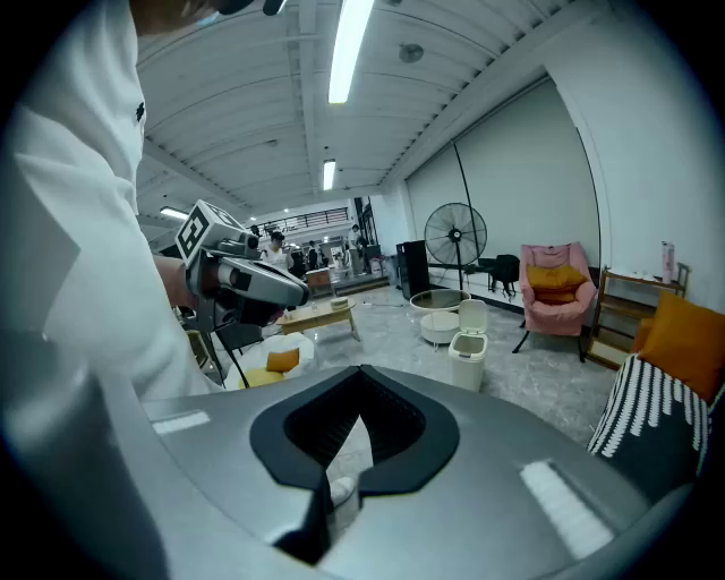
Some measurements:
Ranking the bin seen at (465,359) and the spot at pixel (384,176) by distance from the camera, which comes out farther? spot at pixel (384,176)
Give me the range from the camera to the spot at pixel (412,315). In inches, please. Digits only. 95.8
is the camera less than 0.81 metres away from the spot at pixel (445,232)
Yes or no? no
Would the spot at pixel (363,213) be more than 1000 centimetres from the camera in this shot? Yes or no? no
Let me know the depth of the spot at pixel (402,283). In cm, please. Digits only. 324.3
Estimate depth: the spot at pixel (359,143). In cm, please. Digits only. 250.0
